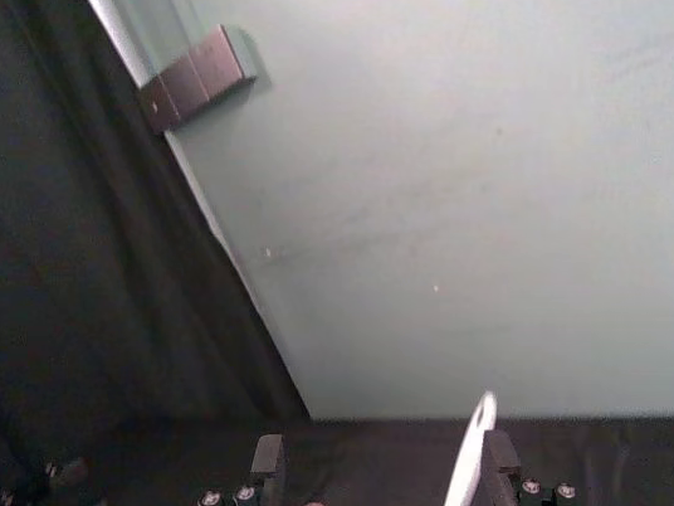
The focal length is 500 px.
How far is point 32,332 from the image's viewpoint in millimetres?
877

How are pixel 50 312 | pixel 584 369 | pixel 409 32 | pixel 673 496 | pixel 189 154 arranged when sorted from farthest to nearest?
pixel 189 154 → pixel 50 312 → pixel 584 369 → pixel 409 32 → pixel 673 496

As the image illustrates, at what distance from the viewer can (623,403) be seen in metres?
0.747

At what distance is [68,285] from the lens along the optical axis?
915 mm

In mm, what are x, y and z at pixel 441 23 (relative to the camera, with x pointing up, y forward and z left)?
(312, 675, -143)

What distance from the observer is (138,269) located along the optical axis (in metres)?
0.979

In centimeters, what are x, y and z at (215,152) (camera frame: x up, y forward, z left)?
(19.3, 96.7, 23.4)

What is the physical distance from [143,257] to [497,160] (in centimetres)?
68.4

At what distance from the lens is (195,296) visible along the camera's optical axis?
3.356 feet

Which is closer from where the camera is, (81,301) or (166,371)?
(81,301)

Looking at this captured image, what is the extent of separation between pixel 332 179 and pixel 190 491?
52.0 cm

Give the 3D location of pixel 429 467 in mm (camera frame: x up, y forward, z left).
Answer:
(-205, 464, -88)

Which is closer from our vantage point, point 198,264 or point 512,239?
point 512,239

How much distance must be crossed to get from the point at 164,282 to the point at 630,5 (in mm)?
883

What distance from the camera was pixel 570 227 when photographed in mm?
691

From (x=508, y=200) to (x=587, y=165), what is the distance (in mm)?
115

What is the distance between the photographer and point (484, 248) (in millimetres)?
765

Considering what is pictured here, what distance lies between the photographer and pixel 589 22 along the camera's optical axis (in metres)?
0.593

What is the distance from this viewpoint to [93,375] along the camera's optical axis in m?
0.937

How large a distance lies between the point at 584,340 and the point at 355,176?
444 millimetres

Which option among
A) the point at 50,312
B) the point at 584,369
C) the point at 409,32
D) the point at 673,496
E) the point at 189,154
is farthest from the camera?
the point at 189,154

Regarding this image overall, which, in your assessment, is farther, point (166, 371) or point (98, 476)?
point (166, 371)

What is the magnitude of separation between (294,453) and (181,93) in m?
0.657
